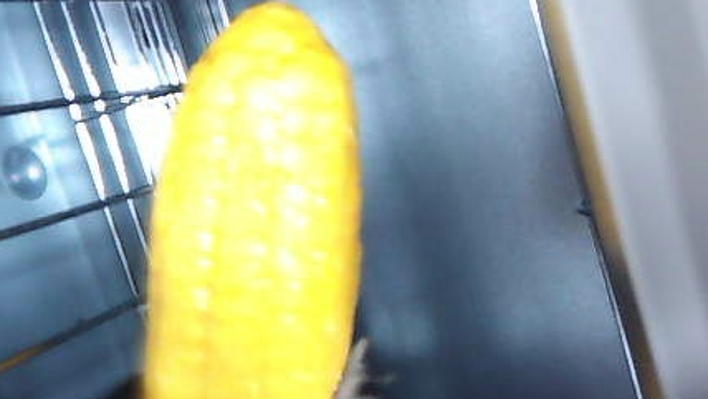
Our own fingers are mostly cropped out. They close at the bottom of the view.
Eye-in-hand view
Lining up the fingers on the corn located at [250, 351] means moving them 0.1 centimetres to the right and 1.9 centimetres up.
